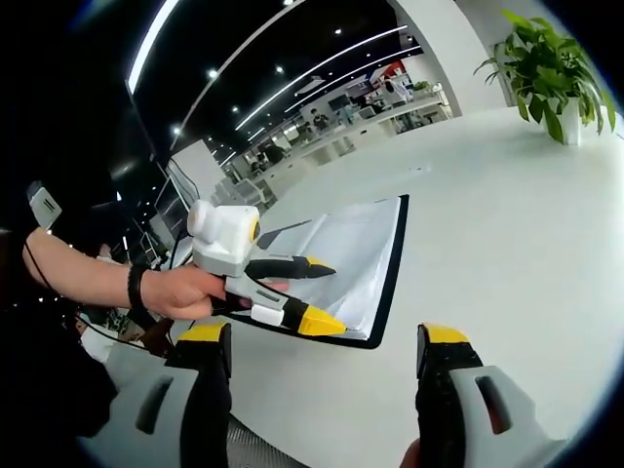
(1) what is distance of the surface at (400, 110) to the camera
A rough figure will do. Use a full sentence.
Solution: Measured from the camera, the surface at (400, 110) is 212 cm away.
(2) What's the depth to the surface at (430, 271)? A rough figure will do. Use a full sentence.
Solution: The camera sees the surface at (430, 271) at a depth of 23 cm.
(3) Judging from the image, how far is the surface at (282, 269) from the surface at (378, 348)? A rough figure will do. Use a full sentence.
Solution: The straight-line distance between the surface at (282, 269) and the surface at (378, 348) is 16 cm.
(4) If I drew a straight line from the surface at (349, 250) to the surface at (400, 110), how long would it be? A rough figure will do. Use a full sentence.
Solution: The real-world distance between the surface at (349, 250) and the surface at (400, 110) is approximately 262 cm.
(5) How far from the camera would you say the surface at (168, 279) is? A rough figure will do. Use a full sentence.
Solution: The image puts the surface at (168, 279) at a depth of 19 cm.
